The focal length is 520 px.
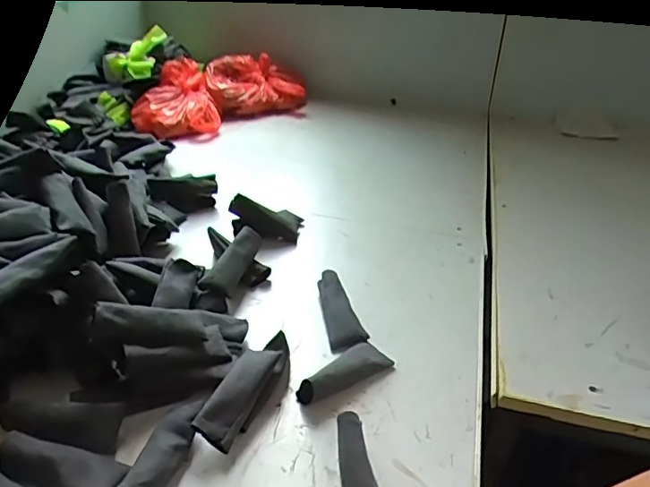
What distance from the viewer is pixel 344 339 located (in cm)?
57.9

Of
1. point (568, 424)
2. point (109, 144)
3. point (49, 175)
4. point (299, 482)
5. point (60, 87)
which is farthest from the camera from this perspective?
point (60, 87)

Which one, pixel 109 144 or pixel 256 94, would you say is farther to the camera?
pixel 256 94

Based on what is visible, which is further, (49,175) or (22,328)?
(49,175)

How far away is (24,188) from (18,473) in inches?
13.13

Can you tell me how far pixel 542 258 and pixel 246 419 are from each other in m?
0.747

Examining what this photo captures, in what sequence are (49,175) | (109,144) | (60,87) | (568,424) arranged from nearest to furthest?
1. (568,424)
2. (49,175)
3. (109,144)
4. (60,87)

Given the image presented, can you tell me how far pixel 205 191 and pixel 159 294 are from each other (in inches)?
11.83

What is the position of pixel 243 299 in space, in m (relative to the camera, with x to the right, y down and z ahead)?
(-0.102, 0.069, 0.651)

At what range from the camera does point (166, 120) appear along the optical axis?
3.442 feet

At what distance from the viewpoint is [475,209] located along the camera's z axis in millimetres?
1011

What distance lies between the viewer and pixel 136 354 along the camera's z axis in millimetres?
493

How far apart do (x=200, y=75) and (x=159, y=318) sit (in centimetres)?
77.6

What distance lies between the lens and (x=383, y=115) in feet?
4.478

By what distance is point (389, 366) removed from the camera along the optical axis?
556 millimetres

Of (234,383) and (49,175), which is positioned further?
(49,175)

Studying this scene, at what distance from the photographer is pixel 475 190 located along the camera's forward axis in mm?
1001

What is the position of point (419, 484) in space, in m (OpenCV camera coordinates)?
(0.081, 0.206, 0.448)

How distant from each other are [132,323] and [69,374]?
0.089m

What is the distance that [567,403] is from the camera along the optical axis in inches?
20.39

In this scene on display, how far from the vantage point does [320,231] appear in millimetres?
776

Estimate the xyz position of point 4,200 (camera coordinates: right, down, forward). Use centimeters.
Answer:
(-35.3, -4.8, 57.7)

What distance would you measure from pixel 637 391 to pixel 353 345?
11.57 inches
